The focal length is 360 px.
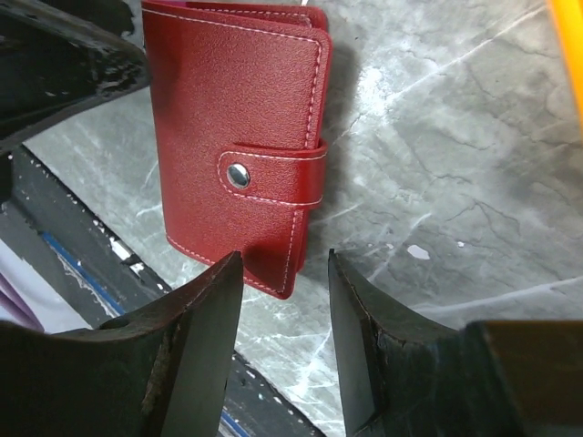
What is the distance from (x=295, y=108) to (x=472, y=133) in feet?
0.181

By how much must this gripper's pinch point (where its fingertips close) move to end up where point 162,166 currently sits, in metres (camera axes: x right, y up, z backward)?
(-0.055, 0.041, -0.009)

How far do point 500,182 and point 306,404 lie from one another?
164mm

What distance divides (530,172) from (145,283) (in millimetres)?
223

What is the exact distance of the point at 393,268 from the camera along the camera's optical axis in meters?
0.141

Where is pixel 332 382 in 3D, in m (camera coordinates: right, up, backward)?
(0.018, -0.087, -0.187)

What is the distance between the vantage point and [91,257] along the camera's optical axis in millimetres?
257

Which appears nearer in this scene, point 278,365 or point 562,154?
point 562,154

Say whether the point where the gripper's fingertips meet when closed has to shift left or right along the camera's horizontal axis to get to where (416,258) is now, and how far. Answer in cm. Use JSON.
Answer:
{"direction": "right", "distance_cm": 5.0}

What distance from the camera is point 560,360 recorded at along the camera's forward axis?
0.102 ft

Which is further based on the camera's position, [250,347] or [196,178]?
[250,347]

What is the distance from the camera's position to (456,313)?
13.6cm

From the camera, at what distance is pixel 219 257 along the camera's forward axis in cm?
16.0

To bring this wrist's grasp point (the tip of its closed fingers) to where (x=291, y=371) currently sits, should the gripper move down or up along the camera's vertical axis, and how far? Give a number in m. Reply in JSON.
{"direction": "down", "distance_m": 0.069}

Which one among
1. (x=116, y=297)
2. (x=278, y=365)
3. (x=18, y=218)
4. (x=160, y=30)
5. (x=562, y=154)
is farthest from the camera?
(x=18, y=218)

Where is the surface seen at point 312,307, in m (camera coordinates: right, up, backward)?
(0.007, -0.043, -0.172)

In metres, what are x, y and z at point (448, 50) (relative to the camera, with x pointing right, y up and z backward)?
(0.044, 0.048, -0.103)

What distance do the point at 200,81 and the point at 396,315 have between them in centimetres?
10.1

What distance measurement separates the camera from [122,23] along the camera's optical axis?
0.453ft

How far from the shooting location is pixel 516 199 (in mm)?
110

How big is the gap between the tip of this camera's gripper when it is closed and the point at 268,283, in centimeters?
1.2

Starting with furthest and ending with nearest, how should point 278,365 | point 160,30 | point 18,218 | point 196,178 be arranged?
1. point 18,218
2. point 278,365
3. point 196,178
4. point 160,30

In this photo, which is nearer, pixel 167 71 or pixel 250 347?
pixel 167 71

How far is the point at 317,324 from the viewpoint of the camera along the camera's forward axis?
0.175m

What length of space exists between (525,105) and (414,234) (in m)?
0.054

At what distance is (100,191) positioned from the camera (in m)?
0.221

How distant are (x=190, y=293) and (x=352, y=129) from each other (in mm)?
77
